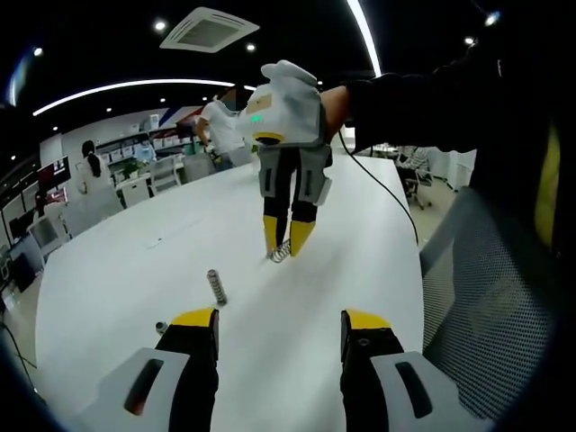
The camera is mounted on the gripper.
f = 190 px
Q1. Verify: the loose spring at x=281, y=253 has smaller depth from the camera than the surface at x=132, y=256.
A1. yes

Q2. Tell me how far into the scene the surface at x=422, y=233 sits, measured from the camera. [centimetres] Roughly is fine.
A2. 181 cm from the camera.

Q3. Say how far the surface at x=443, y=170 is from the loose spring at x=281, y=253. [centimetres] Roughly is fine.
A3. Straight line: 578 cm.

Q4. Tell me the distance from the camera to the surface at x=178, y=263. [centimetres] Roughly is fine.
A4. Estimated at 34 cm.

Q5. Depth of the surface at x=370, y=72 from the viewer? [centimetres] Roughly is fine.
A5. It's about 310 cm away.

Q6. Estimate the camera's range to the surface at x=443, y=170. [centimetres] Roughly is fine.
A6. Depth: 370 cm.

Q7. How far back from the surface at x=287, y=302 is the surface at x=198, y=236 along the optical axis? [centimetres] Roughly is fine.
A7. Close to 19 cm.

